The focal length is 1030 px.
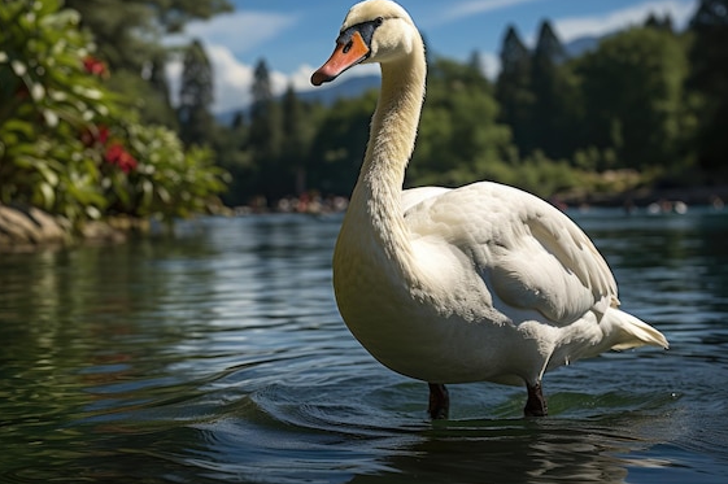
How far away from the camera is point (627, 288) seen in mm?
10654

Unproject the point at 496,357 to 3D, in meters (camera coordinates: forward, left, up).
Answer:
(4.37, -0.56, -0.49)

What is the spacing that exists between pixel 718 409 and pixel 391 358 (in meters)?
1.62

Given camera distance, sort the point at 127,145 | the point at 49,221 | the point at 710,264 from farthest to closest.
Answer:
1. the point at 127,145
2. the point at 49,221
3. the point at 710,264

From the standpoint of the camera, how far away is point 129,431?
431 cm

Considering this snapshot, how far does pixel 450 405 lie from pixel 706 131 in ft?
201

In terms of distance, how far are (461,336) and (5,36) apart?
13992 mm

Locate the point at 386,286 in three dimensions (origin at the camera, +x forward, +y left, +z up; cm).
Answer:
(389, -8, -17)

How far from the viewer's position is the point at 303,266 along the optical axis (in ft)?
49.5

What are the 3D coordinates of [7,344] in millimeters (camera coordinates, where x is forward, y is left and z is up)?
(6923, 2398, -689)

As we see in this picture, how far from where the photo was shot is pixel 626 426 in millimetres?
4395

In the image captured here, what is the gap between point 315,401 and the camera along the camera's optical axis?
5.08 meters

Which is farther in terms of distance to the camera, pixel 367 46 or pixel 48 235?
pixel 48 235

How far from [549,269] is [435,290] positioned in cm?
87

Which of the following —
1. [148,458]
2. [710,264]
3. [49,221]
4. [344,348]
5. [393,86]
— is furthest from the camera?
[49,221]

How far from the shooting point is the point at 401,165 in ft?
14.2

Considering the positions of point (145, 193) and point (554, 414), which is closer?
point (554, 414)

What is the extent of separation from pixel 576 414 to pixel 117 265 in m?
10.5

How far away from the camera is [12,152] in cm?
1697

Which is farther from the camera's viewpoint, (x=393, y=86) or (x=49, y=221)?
(x=49, y=221)

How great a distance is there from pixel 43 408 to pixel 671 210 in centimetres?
4948

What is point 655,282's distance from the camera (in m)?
11.3

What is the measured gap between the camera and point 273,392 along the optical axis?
206 inches
